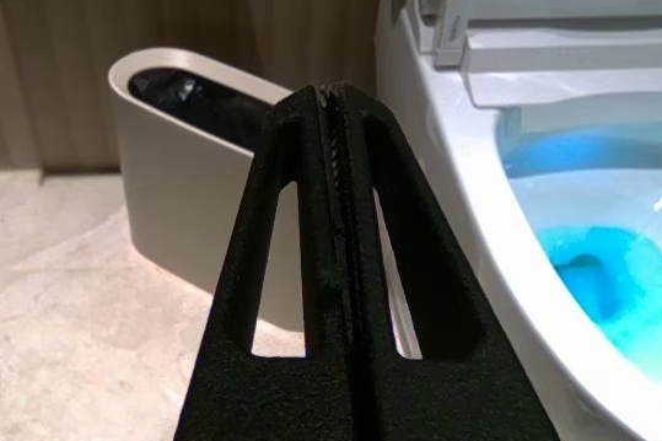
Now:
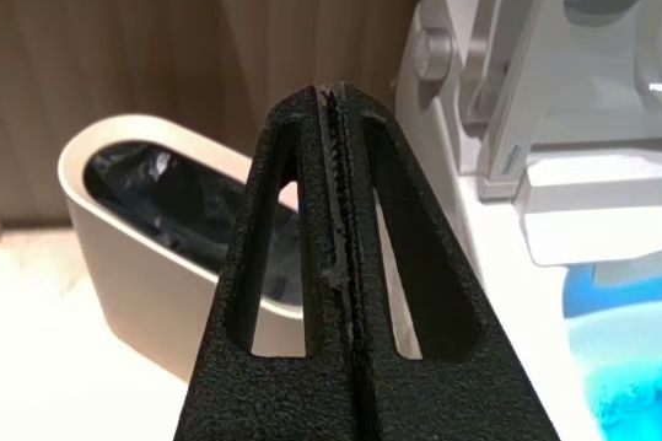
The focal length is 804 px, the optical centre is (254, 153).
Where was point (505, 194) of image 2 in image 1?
[453, 62]
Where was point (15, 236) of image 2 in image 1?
[56, 180]
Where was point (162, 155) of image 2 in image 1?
[189, 80]
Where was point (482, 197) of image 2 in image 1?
[436, 66]
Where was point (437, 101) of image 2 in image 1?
[404, 11]
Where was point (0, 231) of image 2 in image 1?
[44, 176]
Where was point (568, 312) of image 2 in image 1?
[508, 168]
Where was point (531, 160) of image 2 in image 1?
[469, 33]
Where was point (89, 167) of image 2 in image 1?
[130, 83]
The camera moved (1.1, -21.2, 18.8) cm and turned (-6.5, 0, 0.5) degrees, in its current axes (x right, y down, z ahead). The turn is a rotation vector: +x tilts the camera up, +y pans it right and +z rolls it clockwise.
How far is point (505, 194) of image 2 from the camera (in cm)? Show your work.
Match in image 1: (453, 62)
Lens distortion: small
With the camera's turn undone = (453, 62) rotated by (6.5, 0, -0.5) degrees = (456, -34)
Parallax in y = -34 − 194 = -228 px
Pixels from centre = -34 − 153 = -187 px
Depth = (focal length × move down − pixels from centre × move ahead) / parallax = (804 × (-21.2) − (-187) × 18.8) / (-228) = (-17044.8 − (-3515.6)) / (-228) = -13529.2 / (-228) = 59.3 cm
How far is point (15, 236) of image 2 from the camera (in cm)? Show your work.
Match in image 1: (56, 180)
Lens distortion: small
With the camera's turn undone = (56, 180) rotated by (6.5, 0, -0.5) degrees = (55, 90)
Parallax in y = 90 − 236 = -146 px
Pixels from centre = 90 − 153 = -63 px
Depth = (focal length × move down − pixels from centre × move ahead) / parallax = (804 × (-21.2) − (-63) × 18.8) / (-146) = (-17044.8 − (-1184.4)) / (-146) = -15860.4 / (-146) = 108.6 cm
